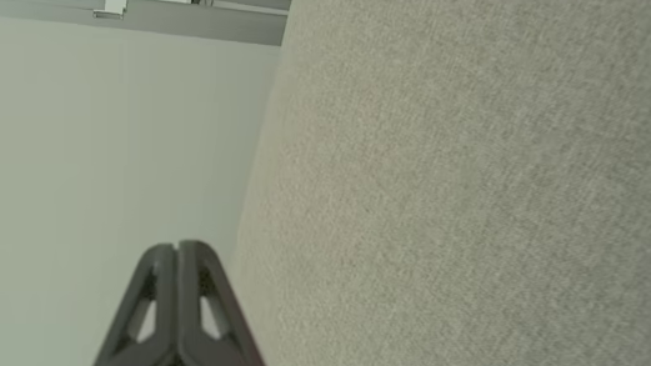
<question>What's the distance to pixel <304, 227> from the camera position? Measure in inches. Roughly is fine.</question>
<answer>14 inches</answer>
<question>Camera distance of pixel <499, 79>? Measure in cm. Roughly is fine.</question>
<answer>23 centimetres</answer>
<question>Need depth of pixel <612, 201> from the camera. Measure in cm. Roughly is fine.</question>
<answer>19 centimetres</answer>
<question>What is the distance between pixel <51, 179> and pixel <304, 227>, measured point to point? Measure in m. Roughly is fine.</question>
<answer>0.53 metres</answer>
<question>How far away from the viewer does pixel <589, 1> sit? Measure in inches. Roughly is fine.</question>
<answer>8 inches</answer>
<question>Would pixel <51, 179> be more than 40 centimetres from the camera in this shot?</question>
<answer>Yep</answer>
